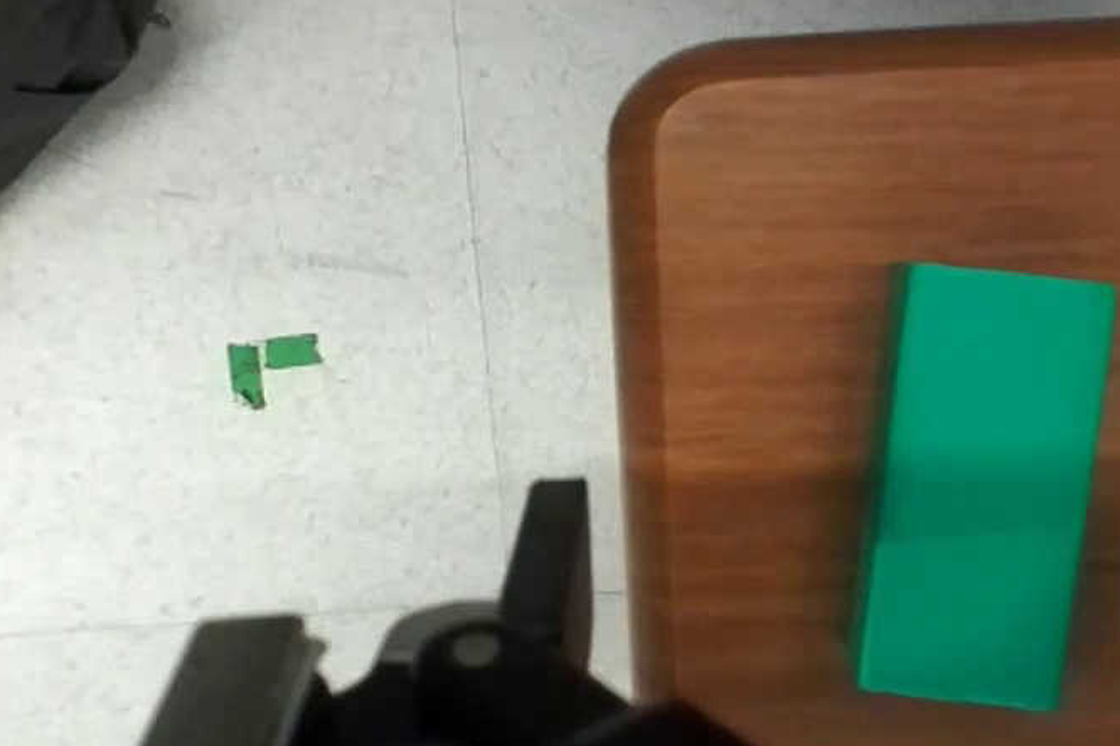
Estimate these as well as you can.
### Check whether the width of the block at (987, 489) is under 4 cm. Format: JSON
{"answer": true}

### Looking at this picture, how long is the block at (987, 489)? (Unit: cm) A rough figure will do. Format: JSON
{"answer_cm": 6}

